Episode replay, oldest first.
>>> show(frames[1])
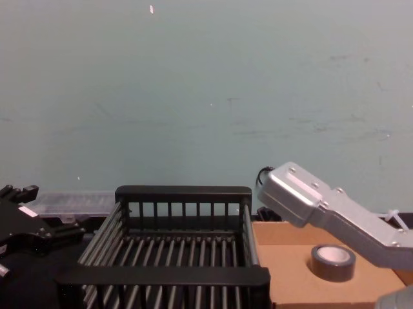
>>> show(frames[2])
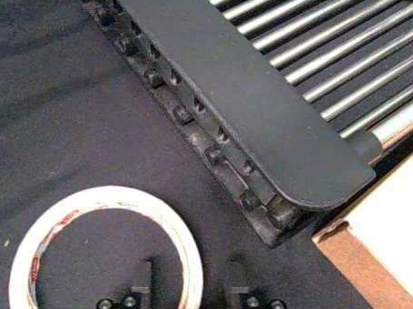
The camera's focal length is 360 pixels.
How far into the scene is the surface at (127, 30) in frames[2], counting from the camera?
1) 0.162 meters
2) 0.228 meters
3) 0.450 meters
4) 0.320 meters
2
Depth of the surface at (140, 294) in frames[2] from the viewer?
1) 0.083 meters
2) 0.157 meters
2
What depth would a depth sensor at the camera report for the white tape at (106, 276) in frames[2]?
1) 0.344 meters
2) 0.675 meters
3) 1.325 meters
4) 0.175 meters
4
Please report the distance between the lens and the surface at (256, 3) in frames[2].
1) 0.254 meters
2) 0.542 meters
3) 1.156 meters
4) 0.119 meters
1
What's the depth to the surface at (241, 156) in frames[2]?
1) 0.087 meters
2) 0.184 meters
2
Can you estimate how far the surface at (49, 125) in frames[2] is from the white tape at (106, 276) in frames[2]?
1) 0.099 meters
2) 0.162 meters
1
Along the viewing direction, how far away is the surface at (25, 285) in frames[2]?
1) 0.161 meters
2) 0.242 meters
1
